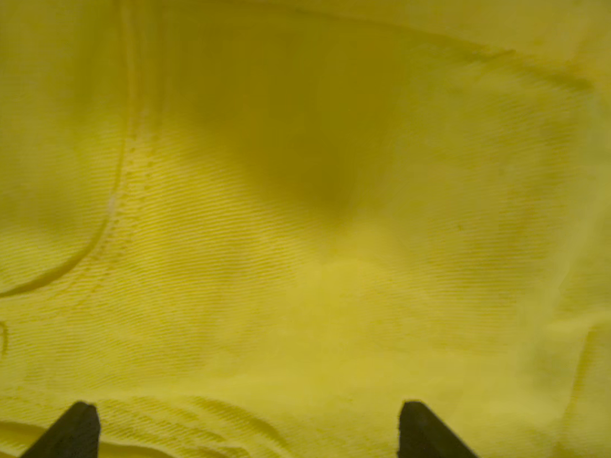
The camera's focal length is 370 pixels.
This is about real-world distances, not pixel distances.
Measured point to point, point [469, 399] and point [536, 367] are 0.9 in apart.
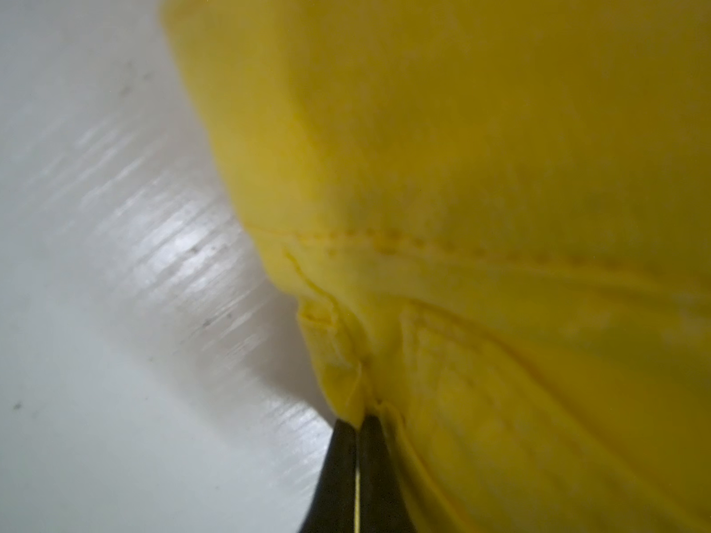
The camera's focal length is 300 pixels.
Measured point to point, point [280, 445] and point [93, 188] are 3.4 in apart.
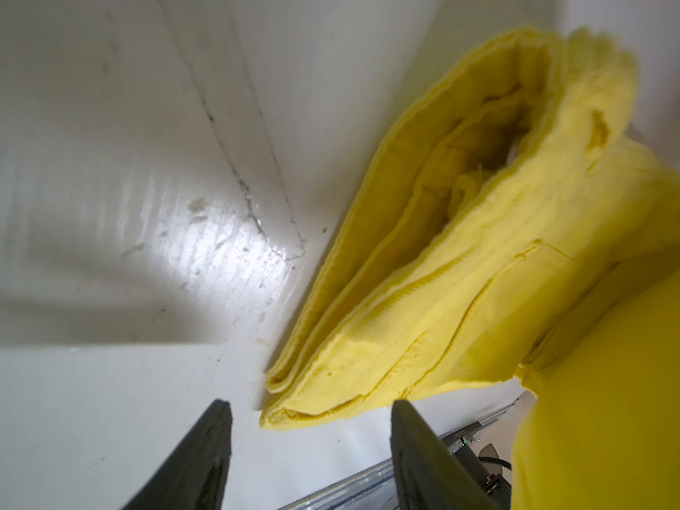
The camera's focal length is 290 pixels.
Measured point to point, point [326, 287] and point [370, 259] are 0.7 in apart.
